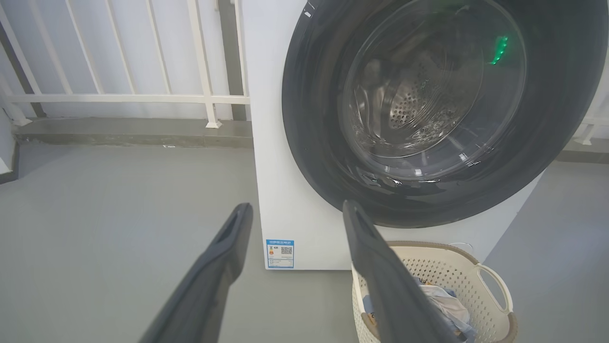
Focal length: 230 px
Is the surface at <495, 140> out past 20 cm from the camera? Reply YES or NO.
YES
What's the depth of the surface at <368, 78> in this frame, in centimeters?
38.8 cm
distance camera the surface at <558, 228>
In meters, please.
0.760 m
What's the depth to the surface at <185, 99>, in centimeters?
112.0 cm
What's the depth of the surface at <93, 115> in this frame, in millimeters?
1216 mm
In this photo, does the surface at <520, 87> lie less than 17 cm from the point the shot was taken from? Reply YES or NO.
NO
